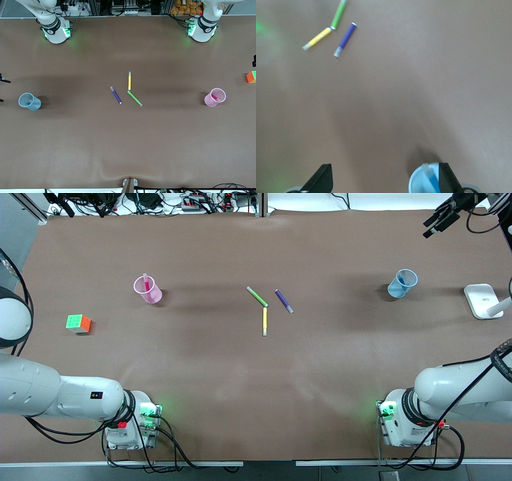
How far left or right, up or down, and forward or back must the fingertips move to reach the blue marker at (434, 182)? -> right by 9.0cm, down by 13.4cm, forward by 19.1cm
